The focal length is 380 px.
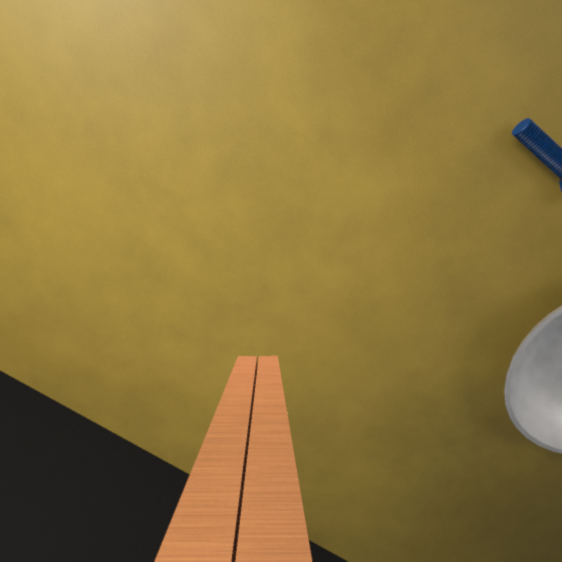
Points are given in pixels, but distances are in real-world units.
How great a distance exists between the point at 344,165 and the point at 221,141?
0.068 meters

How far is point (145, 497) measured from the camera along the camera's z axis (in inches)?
20.66

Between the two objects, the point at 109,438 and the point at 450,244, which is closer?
the point at 450,244

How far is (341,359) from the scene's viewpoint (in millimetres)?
259

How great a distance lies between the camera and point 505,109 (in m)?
0.193

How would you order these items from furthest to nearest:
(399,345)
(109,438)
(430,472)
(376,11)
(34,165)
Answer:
(109,438) > (430,472) > (399,345) > (34,165) > (376,11)

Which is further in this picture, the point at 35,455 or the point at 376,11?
the point at 35,455

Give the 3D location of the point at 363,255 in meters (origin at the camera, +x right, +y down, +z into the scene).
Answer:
(0.050, -0.015, 0.228)

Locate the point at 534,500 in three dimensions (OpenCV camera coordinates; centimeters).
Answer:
(20.1, 17.4, 30.3)

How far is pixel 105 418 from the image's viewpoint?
0.292m

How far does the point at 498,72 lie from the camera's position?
187 millimetres

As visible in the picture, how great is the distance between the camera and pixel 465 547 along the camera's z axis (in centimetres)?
33.0

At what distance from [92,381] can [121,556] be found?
31.6 cm

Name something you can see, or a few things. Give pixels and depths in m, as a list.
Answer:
- bolt [540, 146]: 0.189 m

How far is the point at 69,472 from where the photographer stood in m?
0.489

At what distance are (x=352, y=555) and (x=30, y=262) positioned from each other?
0.356 metres

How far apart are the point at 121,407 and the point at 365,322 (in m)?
0.192

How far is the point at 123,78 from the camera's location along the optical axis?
19.7cm
